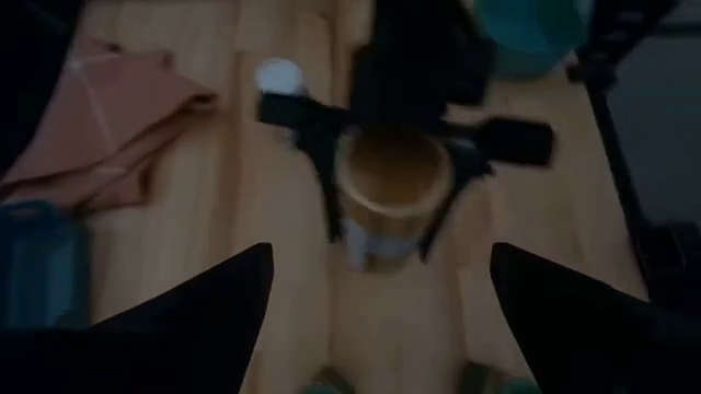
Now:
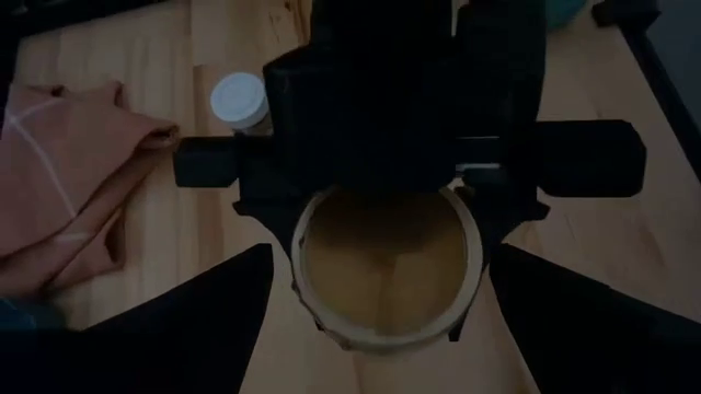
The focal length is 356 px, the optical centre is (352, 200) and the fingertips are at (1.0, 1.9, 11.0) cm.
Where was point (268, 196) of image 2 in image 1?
[319, 136]
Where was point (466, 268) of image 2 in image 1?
[436, 177]
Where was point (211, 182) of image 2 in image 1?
[288, 121]
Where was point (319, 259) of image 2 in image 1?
[354, 168]
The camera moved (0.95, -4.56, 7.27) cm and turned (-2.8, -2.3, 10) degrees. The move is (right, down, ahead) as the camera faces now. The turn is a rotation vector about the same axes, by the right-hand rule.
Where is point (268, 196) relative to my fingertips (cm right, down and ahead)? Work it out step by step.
Same point in image 1: (319, 136)
Lens distortion: small
Without the rotation = (319, 136) rotated by (2.8, 2.3, -10) degrees = (321, 124)
Shift in y = 124 - 196 = -72 px
Pixels from centre = 124 - 200 = -76 px
Depth = (focal length * move down - pixels from centre * move ahead) / shift = (356 * (-4.56) - (-76) * 7.27) / (-72) = (-1623.36 - (-552.52)) / (-72) = -1070.84 / (-72) = 14.9 cm
Right of the camera = (x - centre x) * depth / focal length = (268 - 352) * 14.9 / 356 = -3.5 cm
Down from the camera = (y - centre y) * depth / focal length = (196 - 200) * 14.9 / 356 = -0.2 cm
From the fingertips = (right, down, depth) - fingertips = (-3.5, -0.2, 14.9) - (1.0, 1.9, 11.0) = (-4.5, -2.1, 3.9) cm
Would closing now pinch that exact spot? no
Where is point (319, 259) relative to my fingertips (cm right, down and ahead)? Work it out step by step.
Same point in image 1: (354, 168)
Lens distortion: small
Without the rotation = (354, 168) rotated by (2.8, 2.3, -10) degrees = (361, 149)
Shift in y = 149 - 259 = -110 px
Pixels from centre = 149 - 200 = -51 px
Depth = (focal length * move down - pixels from centre * move ahead) / shift = (356 * (-4.56) - (-51) * 7.27) / (-110) = (-1623.36 - (-370.77)) / (-110) = -1252.59 / (-110) = 11.4 cm
Right of the camera = (x - centre x) * depth / focal length = (319 - 352) * 11.4 / 356 = -1.1 cm
Down from the camera = (y - centre y) * depth / focal length = (259 - 200) * 11.4 / 356 = 1.9 cm
From the fingertips = (right, down, depth) - fingertips = (-1.1, 1.9, 11.4) - (1.0, 1.9, 11.0) = (-2.1, 0.0, 0.4) cm
Would closing now pinch that exact spot? maybe
